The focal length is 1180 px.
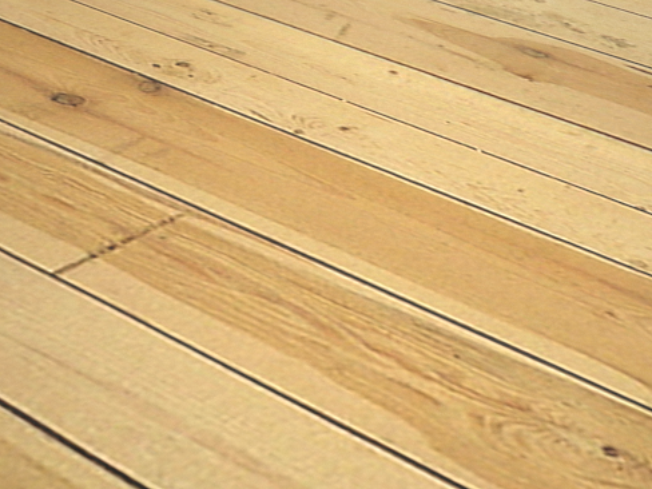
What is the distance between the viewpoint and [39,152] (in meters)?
0.87

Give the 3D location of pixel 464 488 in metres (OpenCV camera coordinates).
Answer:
(0.07, 0.12, 0.60)

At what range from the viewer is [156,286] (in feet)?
2.43

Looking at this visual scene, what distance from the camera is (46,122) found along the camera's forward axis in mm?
916

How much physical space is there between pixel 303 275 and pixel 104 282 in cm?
12

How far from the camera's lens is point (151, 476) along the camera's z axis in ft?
1.98

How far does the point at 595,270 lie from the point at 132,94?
407mm

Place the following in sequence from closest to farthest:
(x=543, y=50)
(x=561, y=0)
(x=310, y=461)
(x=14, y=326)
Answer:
(x=310, y=461) < (x=14, y=326) < (x=543, y=50) < (x=561, y=0)

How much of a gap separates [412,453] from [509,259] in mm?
202

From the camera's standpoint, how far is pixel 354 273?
76 centimetres

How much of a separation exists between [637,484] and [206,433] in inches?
8.8

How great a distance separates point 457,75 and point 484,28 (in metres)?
0.12

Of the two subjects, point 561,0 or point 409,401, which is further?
point 561,0

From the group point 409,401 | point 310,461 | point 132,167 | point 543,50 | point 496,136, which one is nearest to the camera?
point 310,461

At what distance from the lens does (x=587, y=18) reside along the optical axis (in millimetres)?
1174

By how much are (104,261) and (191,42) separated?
357mm

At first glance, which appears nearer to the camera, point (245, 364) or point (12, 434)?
point (12, 434)

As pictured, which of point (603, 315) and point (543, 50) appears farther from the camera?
point (543, 50)

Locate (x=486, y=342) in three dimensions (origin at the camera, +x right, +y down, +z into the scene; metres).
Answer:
(0.10, 0.06, 0.71)

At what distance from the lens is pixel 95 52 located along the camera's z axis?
1030 mm

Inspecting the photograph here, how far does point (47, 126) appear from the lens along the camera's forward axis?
91 cm

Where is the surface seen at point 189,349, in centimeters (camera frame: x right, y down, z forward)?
(-8, 6, 69)

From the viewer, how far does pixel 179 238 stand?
0.79 metres
